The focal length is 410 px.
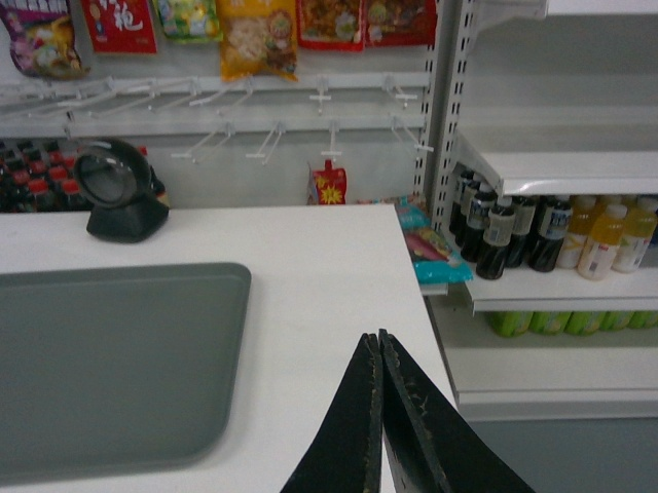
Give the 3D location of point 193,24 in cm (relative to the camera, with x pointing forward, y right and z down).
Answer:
(85.0, -29.7, -47.6)

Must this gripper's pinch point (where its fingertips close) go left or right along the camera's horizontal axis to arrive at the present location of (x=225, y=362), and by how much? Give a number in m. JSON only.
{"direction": "left", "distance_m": 0.114}

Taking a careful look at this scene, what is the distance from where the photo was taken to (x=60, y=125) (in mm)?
990

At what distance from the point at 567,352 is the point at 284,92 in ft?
3.339

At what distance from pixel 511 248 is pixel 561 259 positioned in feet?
0.438

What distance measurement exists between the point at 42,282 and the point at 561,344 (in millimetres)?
1212

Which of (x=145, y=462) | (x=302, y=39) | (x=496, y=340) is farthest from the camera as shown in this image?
(x=496, y=340)

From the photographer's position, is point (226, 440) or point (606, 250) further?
point (606, 250)

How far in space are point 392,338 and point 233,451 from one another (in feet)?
0.905

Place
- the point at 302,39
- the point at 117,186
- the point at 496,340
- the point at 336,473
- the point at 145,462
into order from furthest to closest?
the point at 496,340 > the point at 302,39 > the point at 117,186 > the point at 145,462 > the point at 336,473

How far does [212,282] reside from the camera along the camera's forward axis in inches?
19.28

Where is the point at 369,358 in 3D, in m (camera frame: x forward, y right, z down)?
(0.088, 0.007, 0.023)

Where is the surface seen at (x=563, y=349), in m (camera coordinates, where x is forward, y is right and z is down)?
(1.143, 0.630, 0.269)

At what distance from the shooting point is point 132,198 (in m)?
0.556

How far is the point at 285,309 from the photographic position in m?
0.457

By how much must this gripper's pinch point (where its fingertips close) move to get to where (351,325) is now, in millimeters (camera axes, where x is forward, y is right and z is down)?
(334, 6, 53)

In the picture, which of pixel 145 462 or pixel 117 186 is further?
pixel 117 186

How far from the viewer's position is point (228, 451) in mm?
318

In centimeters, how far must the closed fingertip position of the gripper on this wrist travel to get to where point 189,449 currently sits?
28.0

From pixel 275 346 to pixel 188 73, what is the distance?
786 mm

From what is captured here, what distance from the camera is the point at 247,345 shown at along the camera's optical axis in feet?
1.350

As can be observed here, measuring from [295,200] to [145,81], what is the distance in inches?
17.89

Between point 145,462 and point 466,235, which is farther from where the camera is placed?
point 466,235

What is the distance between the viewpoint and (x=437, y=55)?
956mm

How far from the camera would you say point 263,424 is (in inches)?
13.28

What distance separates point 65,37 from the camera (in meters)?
0.838

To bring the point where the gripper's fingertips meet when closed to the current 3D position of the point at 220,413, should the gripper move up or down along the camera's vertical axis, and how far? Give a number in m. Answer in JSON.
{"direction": "down", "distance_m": 0.110}
